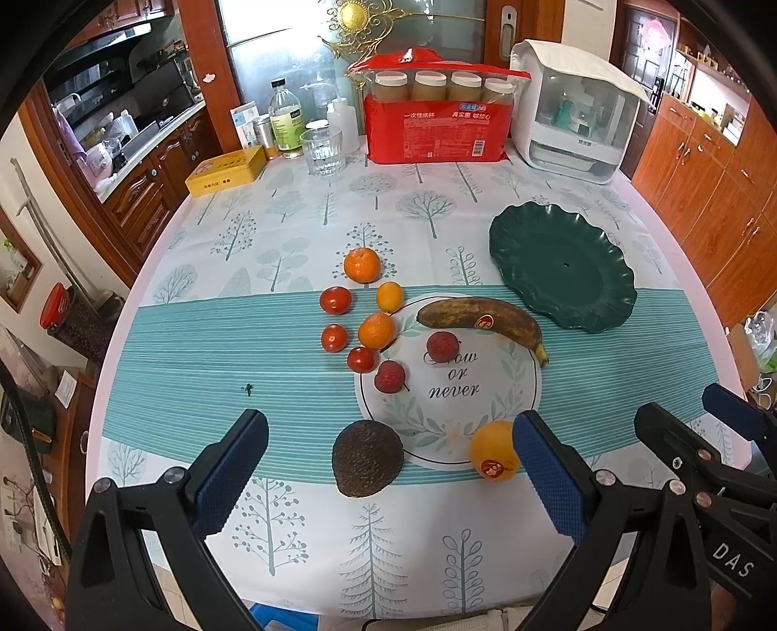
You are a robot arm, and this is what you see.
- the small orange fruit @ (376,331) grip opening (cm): 4.0
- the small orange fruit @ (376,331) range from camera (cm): 30.4
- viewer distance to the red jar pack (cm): 41.6
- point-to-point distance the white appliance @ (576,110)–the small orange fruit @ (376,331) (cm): 60.0
